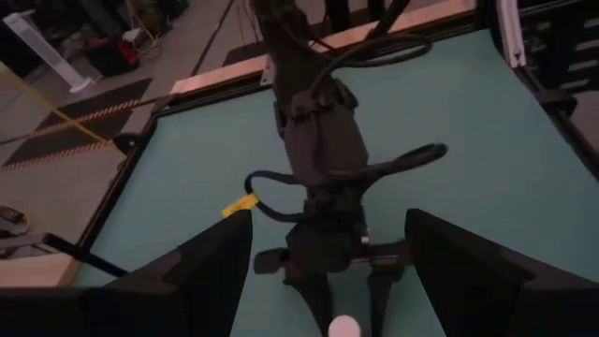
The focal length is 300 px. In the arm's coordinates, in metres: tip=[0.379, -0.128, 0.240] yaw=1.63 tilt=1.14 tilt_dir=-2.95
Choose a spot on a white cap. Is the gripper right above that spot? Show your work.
White cap: pixel (343, 322)
Where the gripper would land: below the picture
Gap right in the picture ~ -0.030 m
Gap up in the picture ~ 0.026 m
Picture right, in the arm's axes = (cos(yaw), sin(yaw)) = (cos(1.63), sin(1.63)) = (-0.059, 0.998)
Picture up, in the arm's axes = (-sin(yaw), cos(yaw)) = (-0.998, -0.059)
Move = gap right * picture right + gap up * picture up = -0.030 * (-0.059, 0.998) + 0.026 * (-0.998, -0.059) = (-0.024, -0.031) m
New position = tip + move = (0.379, -0.128) + (-0.024, -0.031) = (0.355, -0.159) m
Distance to move = sqrt((-0.024)**2 + (-0.031)**2) = 0.039 m
Lined up (within 0.02 m)? 0.039 >= 0.02, so no
